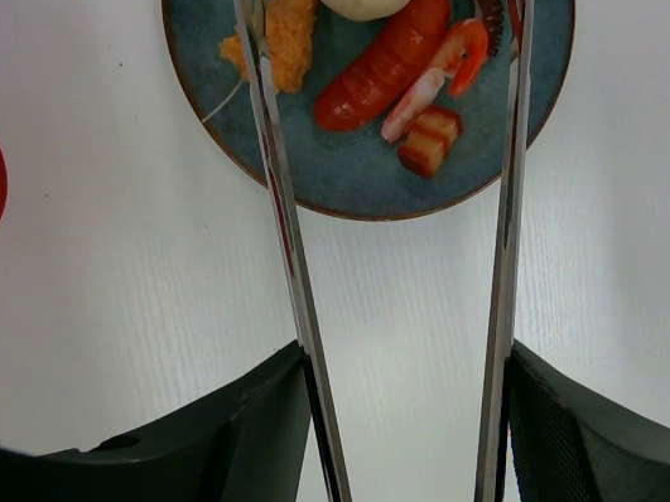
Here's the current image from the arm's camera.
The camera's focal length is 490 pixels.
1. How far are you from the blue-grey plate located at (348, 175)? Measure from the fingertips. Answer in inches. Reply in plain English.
The Euclidean distance from the gripper fingertips to the blue-grey plate is 5.9 inches.
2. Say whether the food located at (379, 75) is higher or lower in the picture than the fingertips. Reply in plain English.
In the picture, the food located at (379, 75) appears higher than the fingertips.
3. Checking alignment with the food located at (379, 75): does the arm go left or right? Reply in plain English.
With respect to the fingers, the food located at (379, 75) is located on the left.
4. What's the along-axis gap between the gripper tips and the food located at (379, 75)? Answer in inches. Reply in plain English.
Looking down the gripper's axis, the fingertips are behind the food located at (379, 75) by 6.2 inches.
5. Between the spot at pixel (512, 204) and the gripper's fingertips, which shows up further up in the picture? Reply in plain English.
In the picture, the spot at pixel (512, 204) appears further up.
